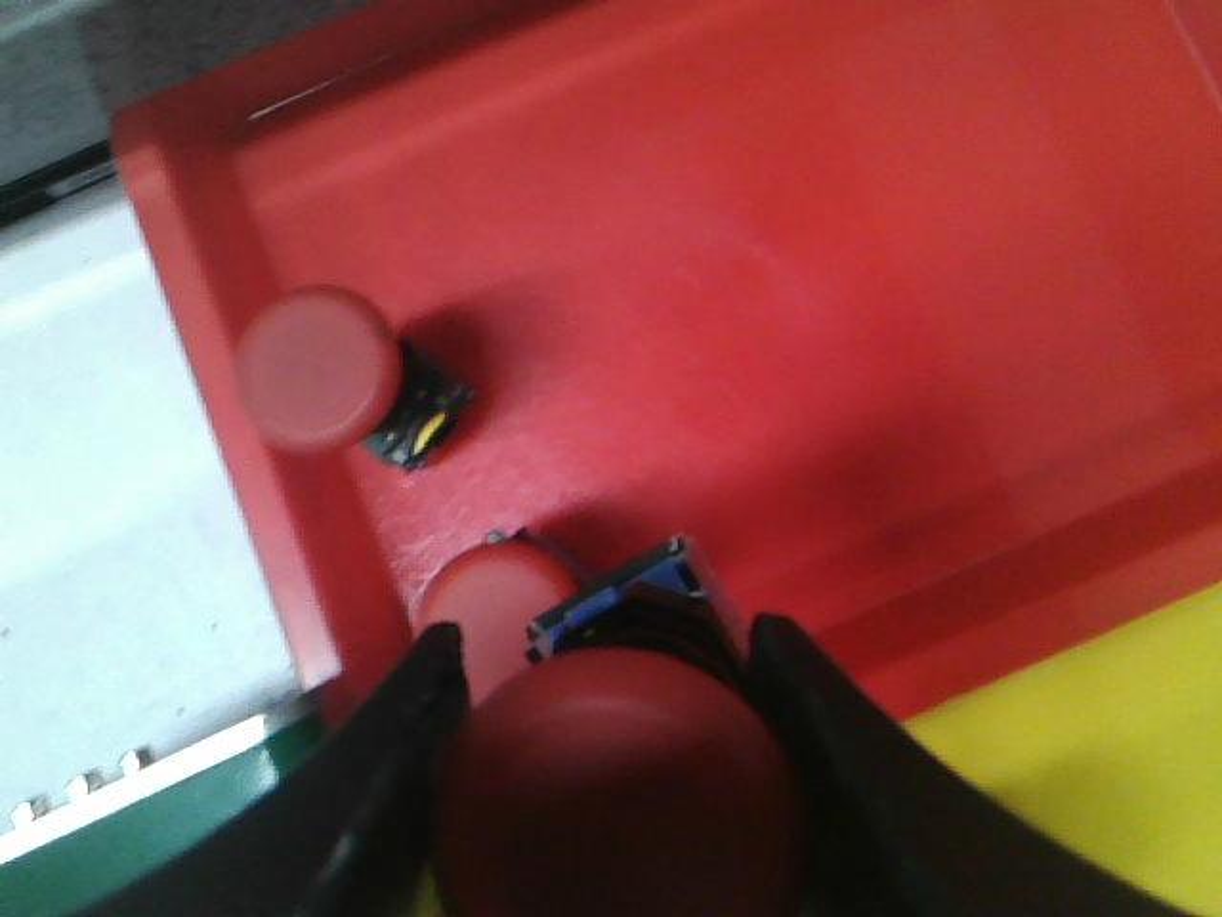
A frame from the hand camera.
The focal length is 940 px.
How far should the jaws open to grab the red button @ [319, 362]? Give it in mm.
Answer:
roughly 37 millimeters
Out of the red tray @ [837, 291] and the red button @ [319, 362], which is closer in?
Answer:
the red button
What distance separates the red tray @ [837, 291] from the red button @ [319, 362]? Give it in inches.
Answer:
roughly 6 inches
